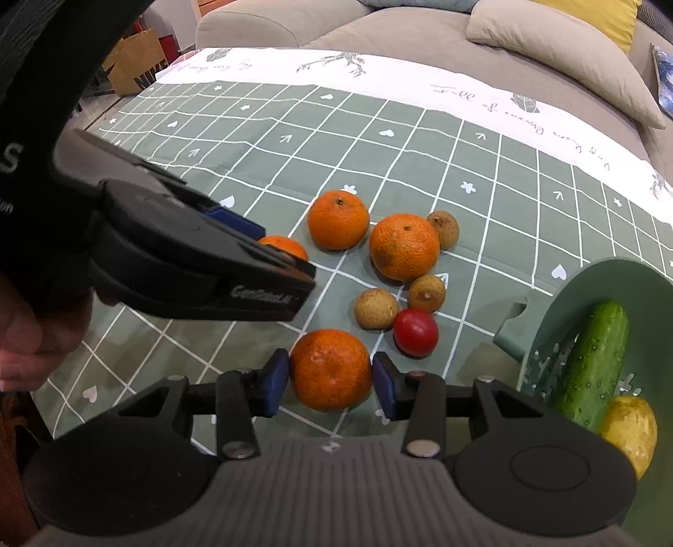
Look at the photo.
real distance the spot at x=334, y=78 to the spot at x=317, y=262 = 310 millimeters.
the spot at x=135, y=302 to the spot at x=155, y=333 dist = 170 millimeters.
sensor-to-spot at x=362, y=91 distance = 352 millimeters.
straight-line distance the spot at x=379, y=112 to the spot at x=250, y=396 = 336 millimeters.
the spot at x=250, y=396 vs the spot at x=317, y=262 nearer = The spot at x=250, y=396.
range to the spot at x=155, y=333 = 210 millimeters.
